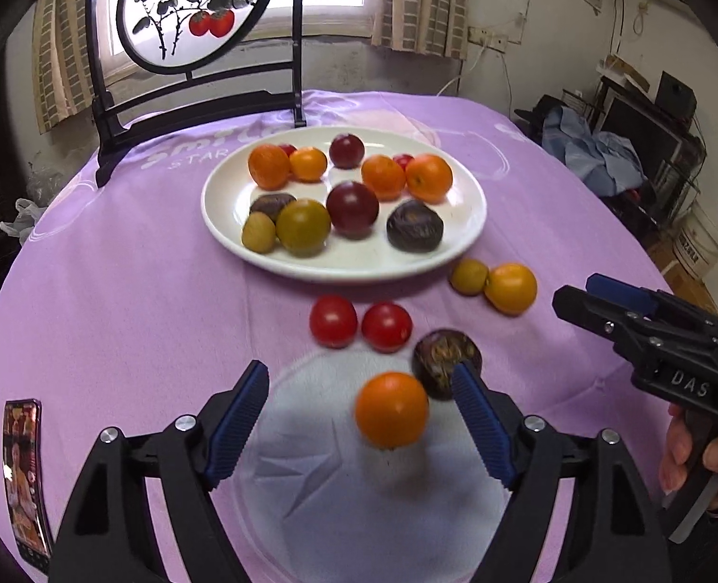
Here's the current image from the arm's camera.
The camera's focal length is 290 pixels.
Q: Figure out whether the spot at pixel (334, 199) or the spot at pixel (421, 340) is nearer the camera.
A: The spot at pixel (421, 340).
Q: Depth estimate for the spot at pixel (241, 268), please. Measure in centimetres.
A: Around 20.6 cm.
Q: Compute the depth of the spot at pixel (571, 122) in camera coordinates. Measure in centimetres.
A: Around 74.4 cm.
